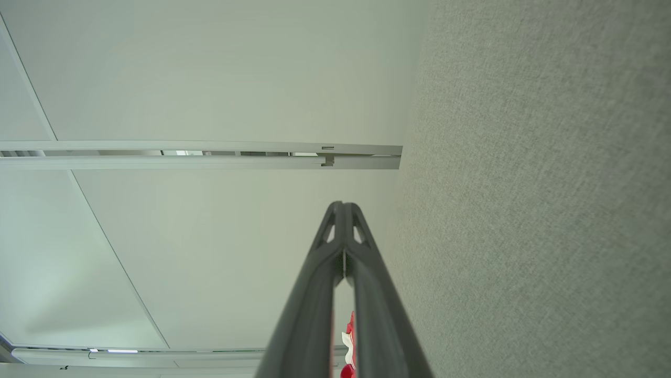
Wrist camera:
Prompt: Given 2000 mm, is the surface at (x=224, y=184) nearer the camera than that? Reply YES or NO.
Response: YES

Prompt: Estimate the distance that separates the surface at (x=230, y=358) and the surface at (x=204, y=22).
Response: 1335 mm

Prompt: Of the two, the surface at (x=251, y=121) and the surface at (x=204, y=22), which is closest to the camera?
Response: the surface at (x=204, y=22)

Prompt: What's the range from the camera to the surface at (x=230, y=358)?
Response: 1186 mm

Prompt: For the log: distance between the surface at (x=251, y=121) and the surface at (x=472, y=317)?
Response: 647 mm

Prompt: I'd like the distance from the camera to the surface at (x=150, y=90).
Response: 619 mm

